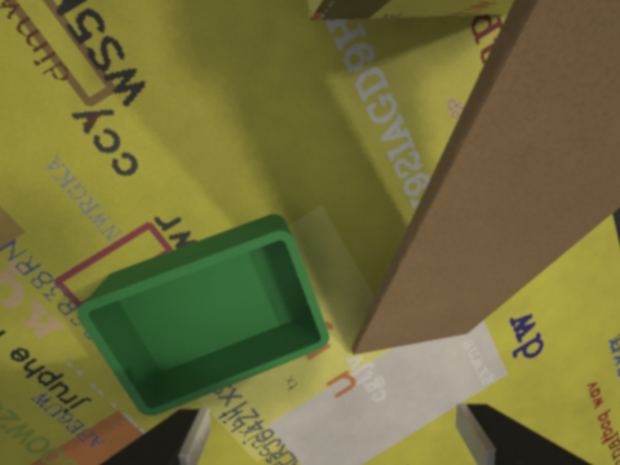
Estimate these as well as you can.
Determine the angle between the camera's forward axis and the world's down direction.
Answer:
19 deg
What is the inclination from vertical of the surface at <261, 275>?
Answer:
90 deg
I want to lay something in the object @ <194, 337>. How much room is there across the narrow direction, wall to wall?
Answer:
4.8 cm
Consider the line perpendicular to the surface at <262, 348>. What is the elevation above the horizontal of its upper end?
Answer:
0 deg
